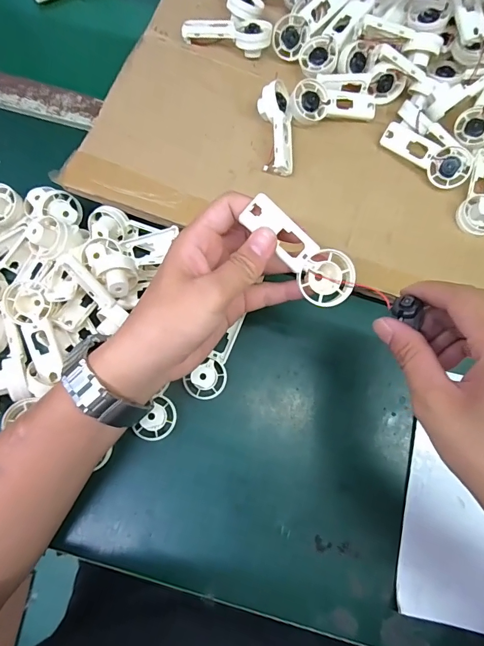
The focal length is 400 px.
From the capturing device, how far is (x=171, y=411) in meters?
0.358

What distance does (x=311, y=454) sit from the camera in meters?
0.364

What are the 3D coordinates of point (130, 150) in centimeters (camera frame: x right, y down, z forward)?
(-10.8, -16.6, 38.1)

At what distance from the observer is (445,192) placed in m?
0.406

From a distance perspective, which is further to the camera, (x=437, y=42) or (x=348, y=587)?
(x=437, y=42)

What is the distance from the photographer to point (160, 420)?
340 mm

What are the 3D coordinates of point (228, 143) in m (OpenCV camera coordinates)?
(-0.014, -0.183, 0.402)

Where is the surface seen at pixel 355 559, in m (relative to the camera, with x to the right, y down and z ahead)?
(0.097, 0.202, 0.338)

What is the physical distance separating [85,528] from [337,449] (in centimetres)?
23.2

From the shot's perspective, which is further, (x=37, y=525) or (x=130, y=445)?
(x=130, y=445)

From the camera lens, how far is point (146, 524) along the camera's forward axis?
0.343 meters

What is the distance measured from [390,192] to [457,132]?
0.354 feet

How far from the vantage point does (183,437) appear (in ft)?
1.172

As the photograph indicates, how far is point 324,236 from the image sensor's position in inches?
14.93

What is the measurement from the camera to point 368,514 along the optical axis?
348 mm

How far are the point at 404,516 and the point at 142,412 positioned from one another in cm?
24.7

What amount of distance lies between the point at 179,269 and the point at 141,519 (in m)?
0.227

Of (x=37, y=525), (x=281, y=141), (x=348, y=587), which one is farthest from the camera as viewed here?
(x=281, y=141)

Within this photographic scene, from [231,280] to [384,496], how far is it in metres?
0.246

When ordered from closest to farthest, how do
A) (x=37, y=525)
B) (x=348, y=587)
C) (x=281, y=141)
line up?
(x=37, y=525) → (x=348, y=587) → (x=281, y=141)

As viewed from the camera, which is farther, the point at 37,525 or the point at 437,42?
the point at 437,42

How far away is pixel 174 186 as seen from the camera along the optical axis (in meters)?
0.379
